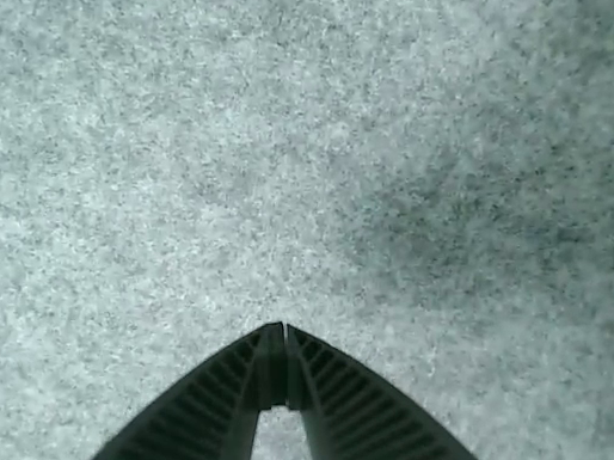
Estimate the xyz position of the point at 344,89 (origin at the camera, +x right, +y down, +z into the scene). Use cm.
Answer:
(1.1, -4.3, 16.5)

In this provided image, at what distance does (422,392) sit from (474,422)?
0.065 feet

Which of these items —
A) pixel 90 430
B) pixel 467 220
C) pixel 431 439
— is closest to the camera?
pixel 431 439

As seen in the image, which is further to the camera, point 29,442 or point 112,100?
point 29,442

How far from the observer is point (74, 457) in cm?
19.3

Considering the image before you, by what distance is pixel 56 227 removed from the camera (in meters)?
0.18

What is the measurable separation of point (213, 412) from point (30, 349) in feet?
0.39

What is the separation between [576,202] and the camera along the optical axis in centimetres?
16.3

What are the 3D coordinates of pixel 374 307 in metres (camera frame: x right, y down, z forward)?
(0.022, 0.025, 0.173)

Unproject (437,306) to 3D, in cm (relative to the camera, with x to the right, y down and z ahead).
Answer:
(4.2, 2.4, 17.1)

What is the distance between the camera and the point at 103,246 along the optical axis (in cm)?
18.0

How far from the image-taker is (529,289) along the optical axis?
0.17 m

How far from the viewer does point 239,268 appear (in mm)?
176

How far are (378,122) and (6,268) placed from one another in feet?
0.43

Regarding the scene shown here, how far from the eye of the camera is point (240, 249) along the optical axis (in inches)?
6.90

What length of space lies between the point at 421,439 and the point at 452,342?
88 millimetres

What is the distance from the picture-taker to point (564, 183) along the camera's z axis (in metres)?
0.16

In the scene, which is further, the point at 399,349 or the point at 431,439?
the point at 399,349

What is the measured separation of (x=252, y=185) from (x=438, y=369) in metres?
0.09

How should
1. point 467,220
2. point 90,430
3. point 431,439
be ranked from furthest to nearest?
point 90,430
point 467,220
point 431,439

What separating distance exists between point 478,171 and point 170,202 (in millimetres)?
98

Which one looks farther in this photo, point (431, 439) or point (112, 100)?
point (112, 100)

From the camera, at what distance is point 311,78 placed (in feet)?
0.54
